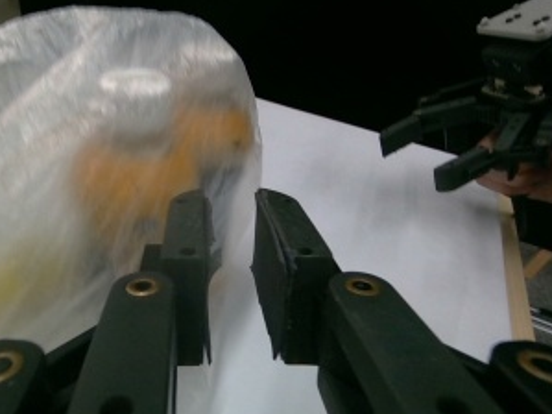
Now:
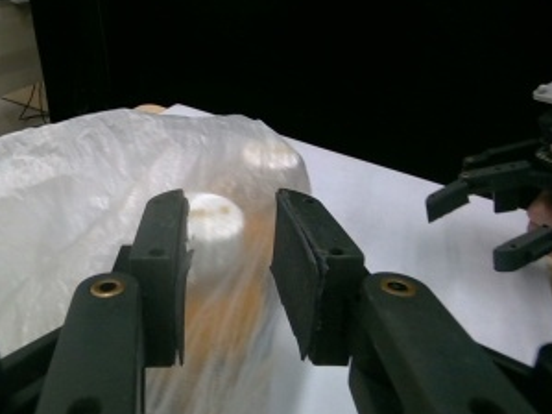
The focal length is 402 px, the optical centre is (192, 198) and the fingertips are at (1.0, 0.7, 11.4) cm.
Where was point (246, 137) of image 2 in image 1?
[183, 26]
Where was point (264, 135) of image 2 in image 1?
[202, 30]
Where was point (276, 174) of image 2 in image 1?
[209, 60]
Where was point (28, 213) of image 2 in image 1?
out of view
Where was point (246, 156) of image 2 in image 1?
[181, 44]
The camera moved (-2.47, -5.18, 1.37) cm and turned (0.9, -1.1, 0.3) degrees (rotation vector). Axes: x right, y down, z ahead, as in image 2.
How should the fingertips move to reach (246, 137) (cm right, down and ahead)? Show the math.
In image 1: (183, 26)
Lens distortion: small
Corrected for the turn = (183, 26) rotated by (-0.9, 1.1, -0.3) degrees = (190, 33)
Shift in y = 33 - 137 = -104 px
Pixels from centre = 33 - 198 = -165 px
Depth = (focal length * move down - pixels from centre * move ahead) / shift = (402 * (-5.18) - (-165) * 1.37) / (-104) = (-2082.36 - (-226.05)) / (-104) = -1856.31 / (-104) = 17.8 cm
Right of the camera = (x - centre x) * depth / focal length = (246 - 192) * 17.8 / 402 = 2.4 cm
Down from the camera = (y - centre y) * depth / focal length = (137 - 198) * 17.8 / 402 = -2.7 cm
From the fingertips = (right, down, depth) - fingertips = (2.4, -2.7, 17.8) - (1.0, 0.7, 11.4) = (1.4, -3.4, 6.4) cm
Between the fingers? no
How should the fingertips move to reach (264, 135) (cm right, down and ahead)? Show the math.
In image 1: (202, 30)
Lens distortion: small
Corrected for the turn = (202, 30) rotated by (-0.9, 1.1, -0.3) degrees = (209, 37)
Shift in y = 37 - 135 = -98 px
Pixels from centre = 37 - 198 = -161 px
Depth = (focal length * move down - pixels from centre * move ahead) / shift = (402 * (-5.18) - (-161) * 1.37) / (-98) = (-2082.36 - (-220.57)) / (-98) = -1861.79 / (-98) = 19.0 cm
Right of the camera = (x - centre x) * depth / focal length = (264 - 192) * 19.0 / 402 = 3.4 cm
Down from the camera = (y - centre y) * depth / focal length = (135 - 198) * 19.0 / 402 = -3.0 cm
From the fingertips = (right, down, depth) - fingertips = (3.4, -3.0, 19.0) - (1.0, 0.7, 11.4) = (2.4, -3.7, 7.6) cm
Between the fingers? no
